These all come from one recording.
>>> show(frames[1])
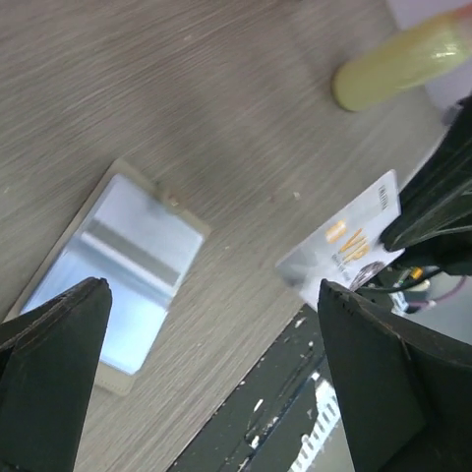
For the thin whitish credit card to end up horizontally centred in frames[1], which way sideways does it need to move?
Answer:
Left.
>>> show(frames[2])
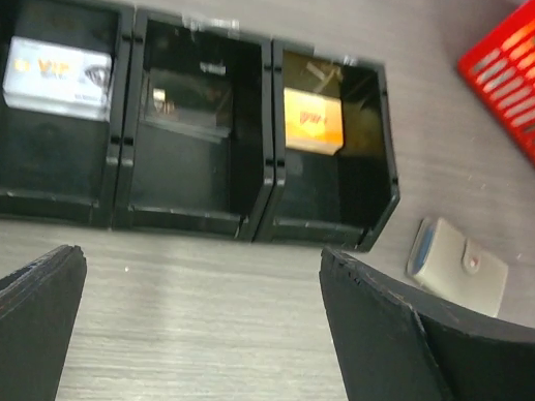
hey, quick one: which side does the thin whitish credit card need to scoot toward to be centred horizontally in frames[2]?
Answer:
Right.
